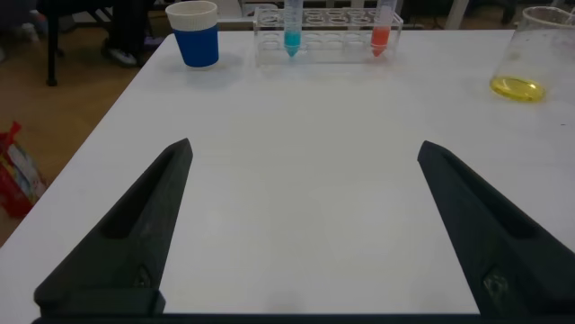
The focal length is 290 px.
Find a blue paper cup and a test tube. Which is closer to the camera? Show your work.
Blue paper cup: pixel (192, 14), depth ≈ 41.4 cm
Test tube: pixel (380, 39), depth ≈ 47.4 cm
Compare the depths: 41.4 < 47.4
Answer: blue paper cup
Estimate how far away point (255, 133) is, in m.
0.36
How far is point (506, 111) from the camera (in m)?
0.40
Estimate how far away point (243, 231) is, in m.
0.26
